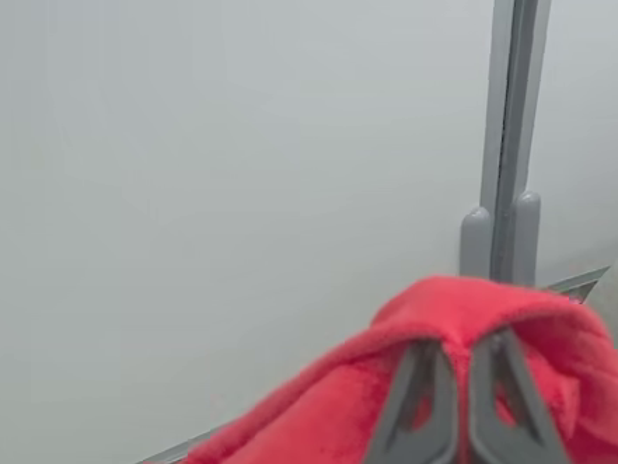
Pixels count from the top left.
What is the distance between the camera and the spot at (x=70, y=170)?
57.2 centimeters
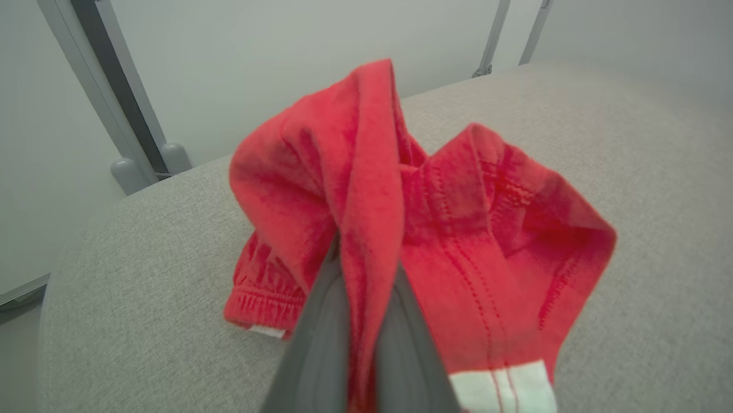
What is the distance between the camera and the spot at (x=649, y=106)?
41.1 centimeters
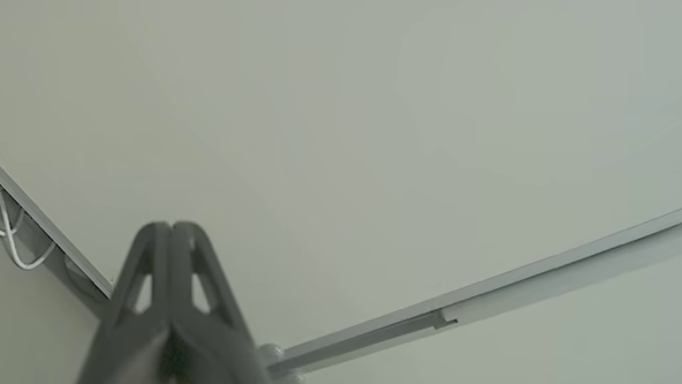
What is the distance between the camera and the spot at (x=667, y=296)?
94.4 centimeters
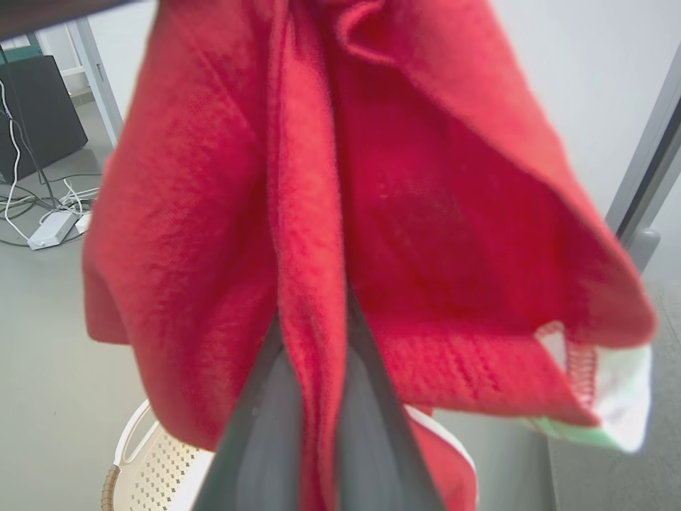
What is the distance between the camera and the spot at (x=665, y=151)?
52.5 centimeters
